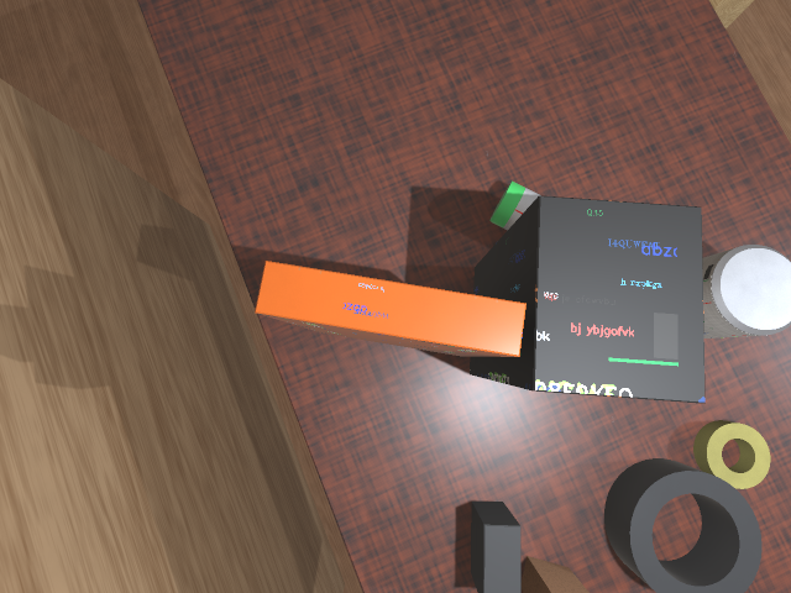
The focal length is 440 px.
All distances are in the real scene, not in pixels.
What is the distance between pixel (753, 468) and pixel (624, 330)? Approximately 31.1 cm
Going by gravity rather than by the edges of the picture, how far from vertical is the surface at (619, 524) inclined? Approximately 0°
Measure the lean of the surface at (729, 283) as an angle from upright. Approximately 90°
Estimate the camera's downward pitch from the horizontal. Approximately 82°
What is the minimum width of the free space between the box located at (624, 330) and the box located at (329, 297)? Approximately 0.8 cm
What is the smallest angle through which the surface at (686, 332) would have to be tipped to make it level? Approximately 0°
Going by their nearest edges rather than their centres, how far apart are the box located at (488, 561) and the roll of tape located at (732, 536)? Approximately 9.9 cm
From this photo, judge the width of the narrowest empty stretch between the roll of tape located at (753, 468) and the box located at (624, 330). Approximately 14.3 cm
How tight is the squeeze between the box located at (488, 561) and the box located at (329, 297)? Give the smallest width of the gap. Approximately 14.1 cm
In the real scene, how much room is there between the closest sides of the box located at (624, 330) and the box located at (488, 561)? Approximately 12.1 cm
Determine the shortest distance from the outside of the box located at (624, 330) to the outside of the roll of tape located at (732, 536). Approximately 10.4 cm
